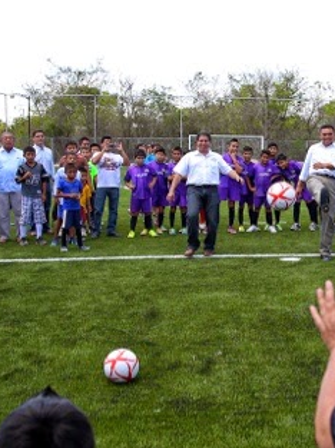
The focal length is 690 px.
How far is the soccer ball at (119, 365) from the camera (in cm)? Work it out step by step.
Opposite edges: (102, 365), (140, 365)
Real span: about 27.9 cm
Span in pixels = 140 - 102 = 38 px
Depth = focal length * real span / span in pixels = 690 * 27.9 / 38 = 506.6 cm
